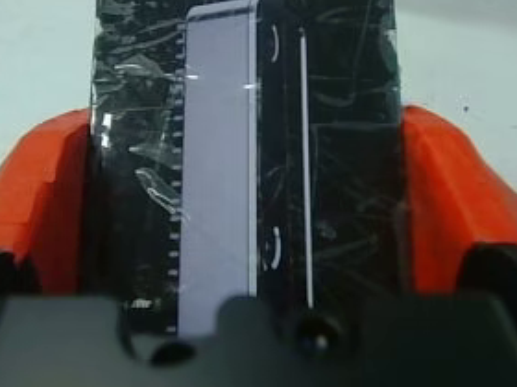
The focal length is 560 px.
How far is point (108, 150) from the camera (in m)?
0.112
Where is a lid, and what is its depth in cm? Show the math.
Location: (244, 155)
Endpoints: (95, 138), (401, 138)
Span in pixels = 401 - 95 = 306 px
Physical span ≈ 6.1 cm
Distance from the camera = focal length × physical span / span in pixels = 560 × 6.1 / 306 = 11.2 cm
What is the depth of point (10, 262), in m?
0.079
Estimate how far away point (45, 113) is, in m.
0.177
